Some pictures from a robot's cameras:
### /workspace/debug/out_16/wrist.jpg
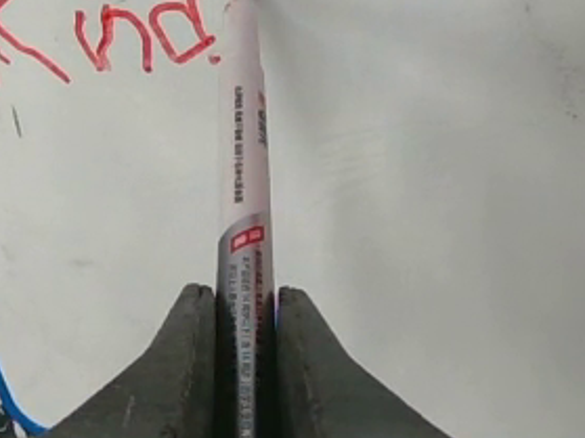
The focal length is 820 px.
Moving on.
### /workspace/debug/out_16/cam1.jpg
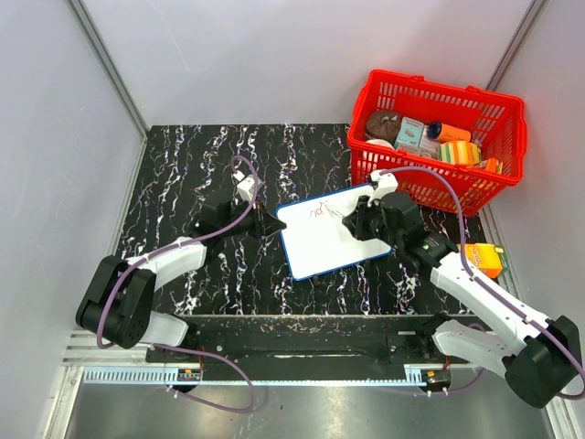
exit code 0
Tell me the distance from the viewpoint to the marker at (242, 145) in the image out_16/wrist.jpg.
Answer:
Roughly 162 mm from the viewpoint.
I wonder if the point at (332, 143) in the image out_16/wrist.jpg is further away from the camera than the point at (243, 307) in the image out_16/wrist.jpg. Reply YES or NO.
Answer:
YES
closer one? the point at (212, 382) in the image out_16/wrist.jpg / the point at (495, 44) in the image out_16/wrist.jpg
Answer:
The point at (212, 382) in the image out_16/wrist.jpg sits closer.
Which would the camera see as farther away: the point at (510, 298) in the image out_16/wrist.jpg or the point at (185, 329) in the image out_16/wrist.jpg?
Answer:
That's the point at (510, 298) in the image out_16/wrist.jpg.
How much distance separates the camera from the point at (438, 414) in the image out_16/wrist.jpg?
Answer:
Approximately 266 mm.
